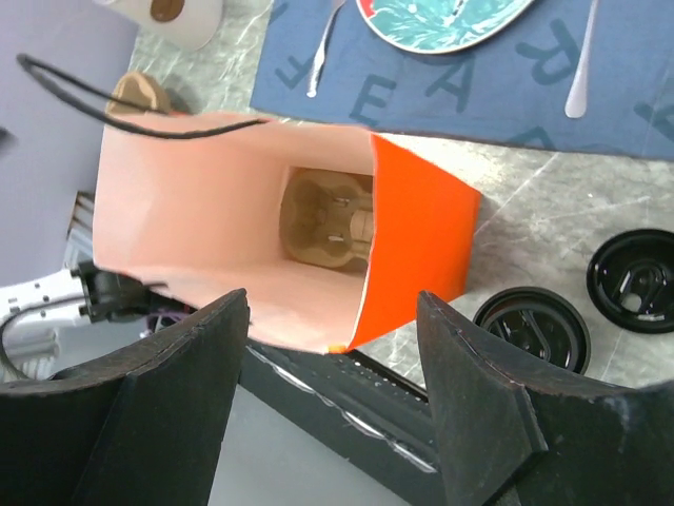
<question>How far should the hand move laterally to line up with the brown cup carrier at (326, 219)? A rough figure will do. Don't use digits.</question>
<answer>seventeen millimetres to the left</answer>
<question>Along the gripper's forward direction, how far do the fingertips have left to the brown cup carrier at (326, 219)? A rough figure will do. Don't use digits.</question>
<answer>two hundred forty-nine millimetres</answer>
